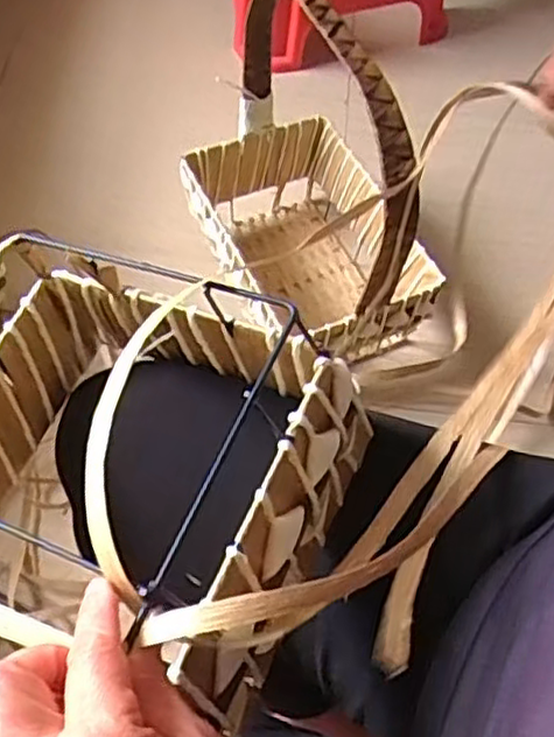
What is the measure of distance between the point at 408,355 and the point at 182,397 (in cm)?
64.6

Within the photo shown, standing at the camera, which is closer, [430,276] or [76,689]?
[76,689]

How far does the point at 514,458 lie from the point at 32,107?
57.33 inches

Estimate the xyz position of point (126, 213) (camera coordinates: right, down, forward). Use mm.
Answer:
(-316, -325, 1604)

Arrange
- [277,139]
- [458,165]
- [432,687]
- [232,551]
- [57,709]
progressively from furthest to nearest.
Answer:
[458,165] > [277,139] > [432,687] > [232,551] > [57,709]

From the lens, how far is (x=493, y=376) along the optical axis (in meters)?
0.565

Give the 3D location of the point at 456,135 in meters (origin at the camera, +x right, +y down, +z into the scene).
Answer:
(0.287, -0.371, 1.213)

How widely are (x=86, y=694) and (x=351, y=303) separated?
925 mm

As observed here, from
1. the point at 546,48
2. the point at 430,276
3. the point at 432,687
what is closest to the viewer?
the point at 432,687

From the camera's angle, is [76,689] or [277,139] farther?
[277,139]

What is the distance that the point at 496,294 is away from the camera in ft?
3.922

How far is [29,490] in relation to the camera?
947 millimetres

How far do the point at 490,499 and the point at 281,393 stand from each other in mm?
153

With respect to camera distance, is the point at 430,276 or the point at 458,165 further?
the point at 458,165

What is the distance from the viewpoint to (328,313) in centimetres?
114.7

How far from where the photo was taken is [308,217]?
123.2 cm

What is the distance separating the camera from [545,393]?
109.1 centimetres

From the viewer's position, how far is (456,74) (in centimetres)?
169.3

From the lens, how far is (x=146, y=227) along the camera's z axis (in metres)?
1.558

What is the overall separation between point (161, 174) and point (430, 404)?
0.796 meters

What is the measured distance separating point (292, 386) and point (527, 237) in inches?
34.81

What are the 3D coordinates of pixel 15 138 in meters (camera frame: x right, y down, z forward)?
(-0.578, -0.510, 1.689)

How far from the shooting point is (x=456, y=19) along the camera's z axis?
5.136ft
